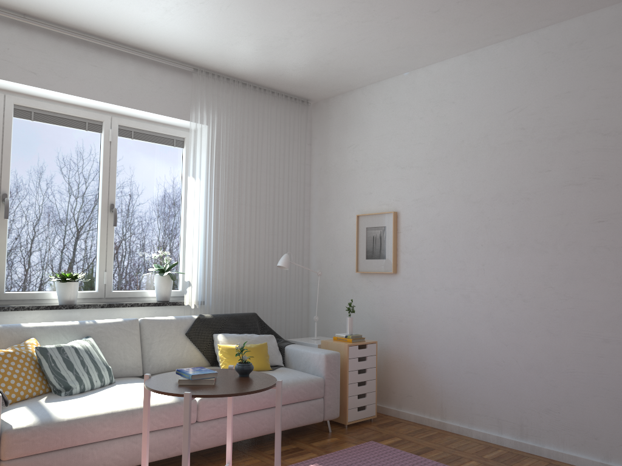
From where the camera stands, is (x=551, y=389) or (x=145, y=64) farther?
(x=145, y=64)

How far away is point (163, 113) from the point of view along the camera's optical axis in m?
4.37

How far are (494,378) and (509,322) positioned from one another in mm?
427

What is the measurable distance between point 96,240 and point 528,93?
3406 mm

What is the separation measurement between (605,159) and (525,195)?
1.81ft

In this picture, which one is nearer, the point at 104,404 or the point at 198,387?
the point at 198,387

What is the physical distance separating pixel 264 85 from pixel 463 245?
233 cm

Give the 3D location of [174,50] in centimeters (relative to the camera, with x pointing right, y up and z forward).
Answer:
(-107, 150, 421)

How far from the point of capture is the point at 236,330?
4323mm

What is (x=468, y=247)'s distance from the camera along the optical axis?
407cm

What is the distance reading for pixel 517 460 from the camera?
349cm

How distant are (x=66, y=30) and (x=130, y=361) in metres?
2.38

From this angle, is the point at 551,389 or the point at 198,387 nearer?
the point at 198,387

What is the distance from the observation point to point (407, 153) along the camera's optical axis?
454 cm

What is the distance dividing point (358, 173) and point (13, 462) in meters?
3.46

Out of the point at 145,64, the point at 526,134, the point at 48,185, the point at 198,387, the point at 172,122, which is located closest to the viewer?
the point at 198,387

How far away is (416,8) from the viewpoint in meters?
3.48

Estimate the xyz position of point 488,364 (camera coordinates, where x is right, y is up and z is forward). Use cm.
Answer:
(129, -88, 390)

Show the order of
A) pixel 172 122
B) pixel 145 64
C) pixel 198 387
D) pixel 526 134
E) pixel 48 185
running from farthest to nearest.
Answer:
pixel 172 122 → pixel 145 64 → pixel 48 185 → pixel 526 134 → pixel 198 387

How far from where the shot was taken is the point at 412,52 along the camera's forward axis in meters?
4.17

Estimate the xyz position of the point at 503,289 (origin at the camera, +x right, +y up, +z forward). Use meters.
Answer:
(1.38, -0.34, 3.84)

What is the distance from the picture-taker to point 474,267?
402 cm

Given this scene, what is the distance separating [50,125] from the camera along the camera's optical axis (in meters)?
4.03
